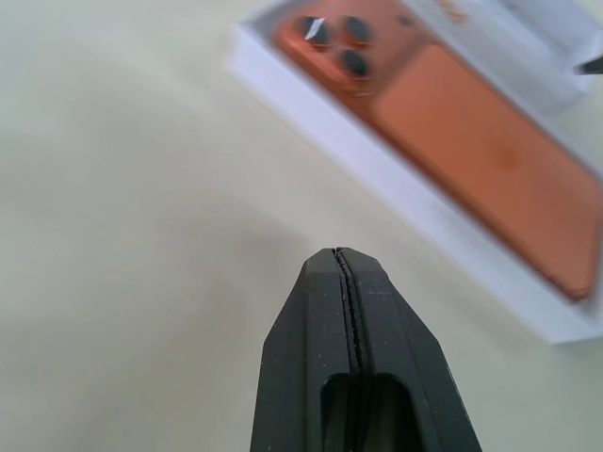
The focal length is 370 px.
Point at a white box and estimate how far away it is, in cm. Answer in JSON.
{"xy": [315, 112], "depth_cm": 13.9}
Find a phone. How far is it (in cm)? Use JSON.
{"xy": [371, 52], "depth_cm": 14.1}
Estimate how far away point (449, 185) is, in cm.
12.9
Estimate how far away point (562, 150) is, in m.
0.16
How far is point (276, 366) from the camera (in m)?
0.06
